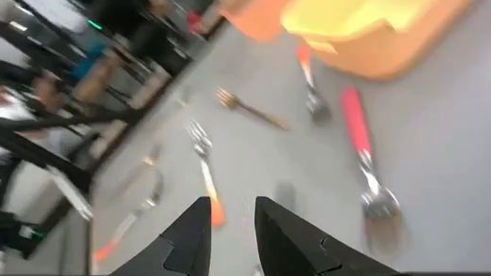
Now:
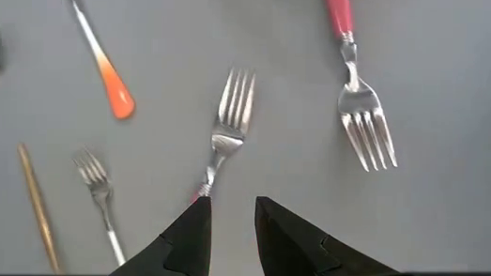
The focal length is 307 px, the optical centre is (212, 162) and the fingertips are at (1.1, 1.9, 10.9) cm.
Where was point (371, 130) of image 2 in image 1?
[390, 221]
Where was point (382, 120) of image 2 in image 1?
[399, 210]
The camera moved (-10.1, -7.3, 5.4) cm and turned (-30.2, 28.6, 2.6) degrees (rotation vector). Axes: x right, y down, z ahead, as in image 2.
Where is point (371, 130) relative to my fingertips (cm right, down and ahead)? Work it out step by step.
Match in image 1: (390, 221)
Lens distortion: small
Corrected for the turn = (390, 221) rotated by (30.2, -28.6, -2.6) degrees = (219, 50)
Parallax in x = 219 - 371 = -152 px
Pixels from centre = 219 - 212 = 7 px
Depth = (focal length × move right - pixels from centre × move ahead) / parallax = (307 × (-10.1) - 7 × 5.4) / (-152) = (-3100.7 - 37.8) / (-152) = -3138.5 / (-152) = 20.6 cm
Right of the camera = (x - centre x) × depth / focal length = (371 - 212) × 20.6 / 307 = 10.7 cm
Down from the camera = (y - centre y) × depth / focal length = (130 - 162) × 20.6 / 307 = -2.1 cm
From the fingertips = (right, down, depth) - fingertips = (10.7, -2.1, 20.6) - (1.1, 1.9, 10.9) = (9.6, -4.0, 9.7) cm
Is that point where the fingertips would close? no
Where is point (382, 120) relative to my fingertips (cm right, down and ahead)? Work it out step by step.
Match in image 1: (399, 210)
Lens distortion: small
Corrected for the turn = (399, 210) rotated by (30.2, -28.6, -2.6) degrees = (227, 39)
Parallax in x = 227 - 382 = -155 px
Pixels from centre = 227 - 212 = 15 px
Depth = (focal length × move right - pixels from centre × move ahead) / parallax = (307 × (-10.1) - 15 × 5.4) / (-155) = (-3100.7 - 81) / (-155) = -3181.7 / (-155) = 20.5 cm
Right of the camera = (x - centre x) × depth / focal length = (382 - 212) × 20.5 / 307 = 11.4 cm
Down from the camera = (y - centre y) × depth / focal length = (120 - 162) × 20.5 / 307 = -2.8 cm
From the fingertips = (right, down, depth) - fingertips = (11.4, -2.8, 20.5) - (1.1, 1.9, 10.9) = (10.3, -4.7, 9.6) cm
Is that point where the fingertips would close? no
